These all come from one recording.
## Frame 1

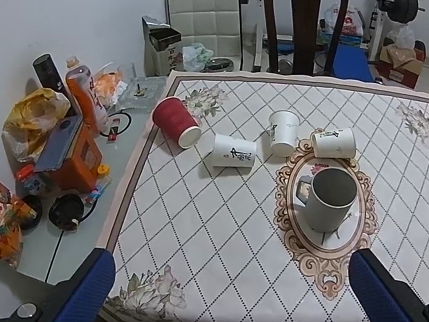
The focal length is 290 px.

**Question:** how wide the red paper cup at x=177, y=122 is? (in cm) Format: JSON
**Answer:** {"result_cm": 7.9}

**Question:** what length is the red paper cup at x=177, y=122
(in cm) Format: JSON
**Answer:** {"result_cm": 13.1}

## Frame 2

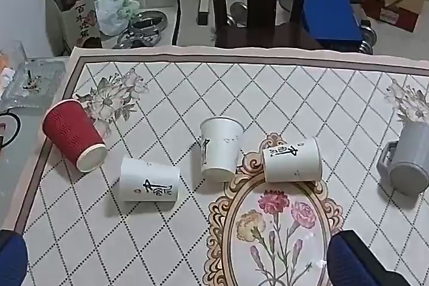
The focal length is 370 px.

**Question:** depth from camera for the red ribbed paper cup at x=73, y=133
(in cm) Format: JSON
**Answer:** {"result_cm": 59.4}

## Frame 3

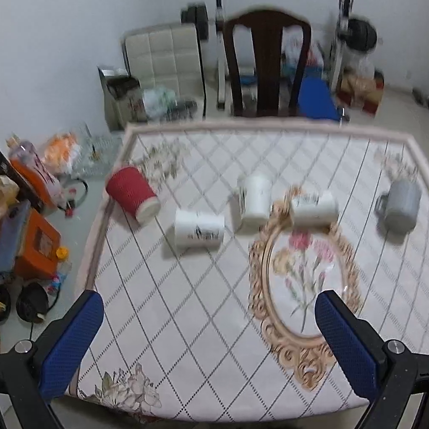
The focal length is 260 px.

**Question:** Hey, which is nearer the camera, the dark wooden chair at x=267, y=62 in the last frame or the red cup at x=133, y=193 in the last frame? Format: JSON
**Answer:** {"result": "red cup"}

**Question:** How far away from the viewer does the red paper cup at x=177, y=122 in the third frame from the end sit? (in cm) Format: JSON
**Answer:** {"result_cm": 63.4}

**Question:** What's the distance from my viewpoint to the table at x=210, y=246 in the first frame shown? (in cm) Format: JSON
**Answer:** {"result_cm": 50.8}

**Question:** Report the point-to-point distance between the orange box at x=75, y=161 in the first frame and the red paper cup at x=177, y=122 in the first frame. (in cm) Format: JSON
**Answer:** {"result_cm": 24.3}

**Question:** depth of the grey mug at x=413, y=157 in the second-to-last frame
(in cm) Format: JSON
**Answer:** {"result_cm": 49.0}

